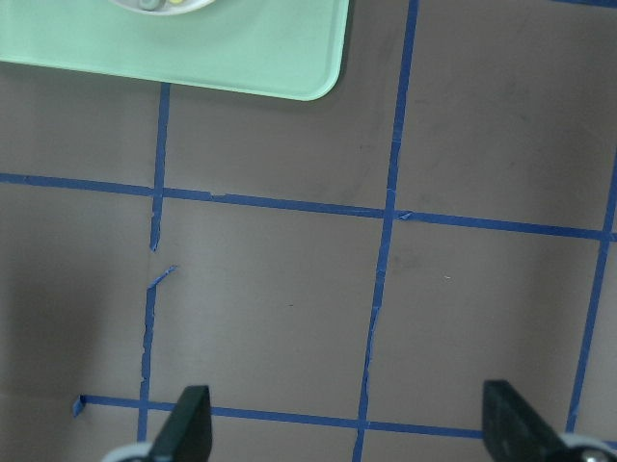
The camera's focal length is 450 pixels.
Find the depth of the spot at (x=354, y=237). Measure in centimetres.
It's about 47.6 cm away.
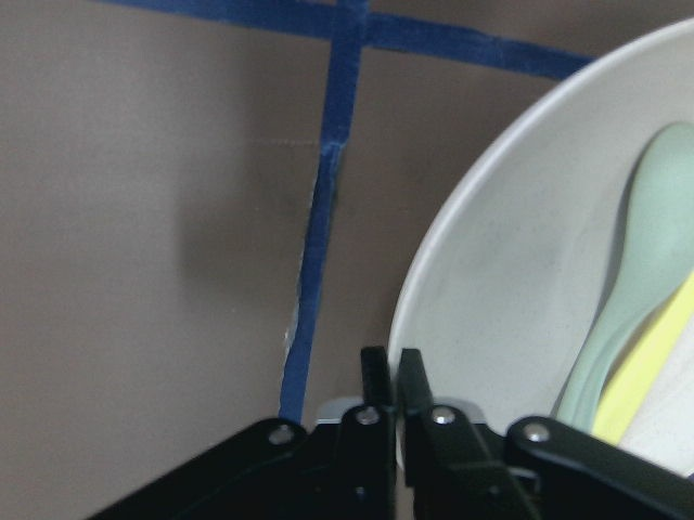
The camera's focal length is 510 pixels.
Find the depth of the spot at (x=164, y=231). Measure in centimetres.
It's about 17.1 cm away.
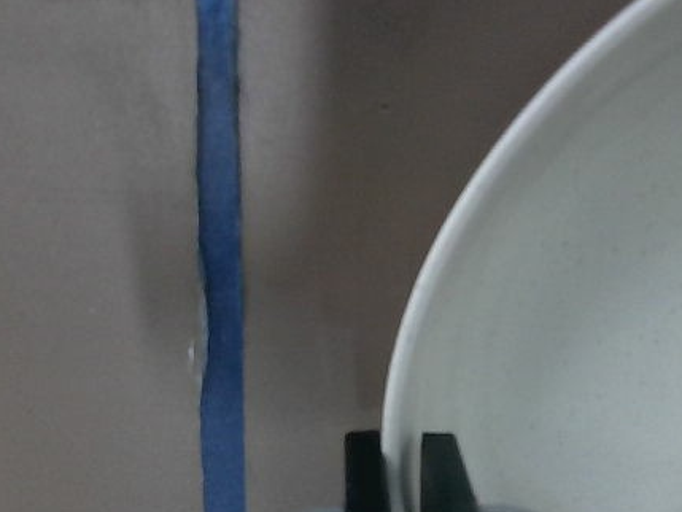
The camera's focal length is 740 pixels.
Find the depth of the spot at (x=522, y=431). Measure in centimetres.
It's about 17.0 cm away.
